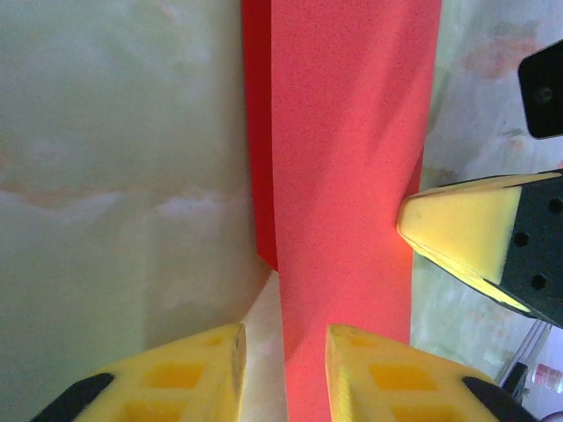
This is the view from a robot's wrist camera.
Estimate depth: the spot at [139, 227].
7.4 cm

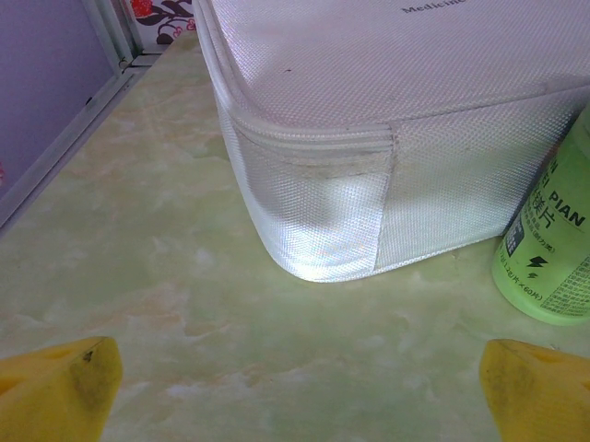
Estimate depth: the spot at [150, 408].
15.4 cm

